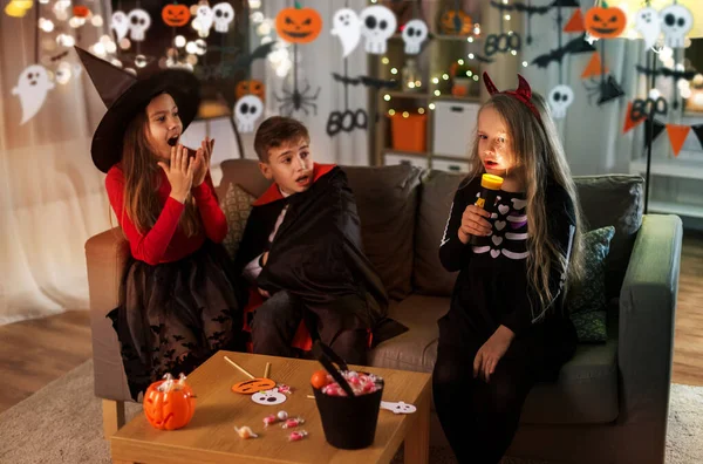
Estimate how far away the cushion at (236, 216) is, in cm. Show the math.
Opposite edges: (231, 182), (231, 258)
True span ≈ 24.9 cm
Span in the image = 258 - 182 = 76 px
Focal length ≈ 890 px
Depth = focal length * true span / span in the image = 890 * 24.9 / 76 = 291.6 cm
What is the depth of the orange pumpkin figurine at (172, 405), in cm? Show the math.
Opposite edges: (168, 373), (168, 430)
True span ≈ 12.0 cm
Span in the image = 430 - 373 = 57 px
Depth = focal length * true span / span in the image = 890 * 12.0 / 57 = 187.4 cm
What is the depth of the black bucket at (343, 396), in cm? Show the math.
Opposite edges: (331, 348), (331, 445)
True span ≈ 19.2 cm
Span in the image = 445 - 348 = 97 px
Depth = focal length * true span / span in the image = 890 * 19.2 / 97 = 176.2 cm
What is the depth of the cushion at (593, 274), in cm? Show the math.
Opposite edges: (599, 227), (588, 310)
True span ≈ 24.0 cm
Span in the image = sqrt((599 - 588)^2 + (310 - 227)^2) = 84 px
Depth = focal length * true span / span in the image = 890 * 24.0 / 84 = 254.3 cm
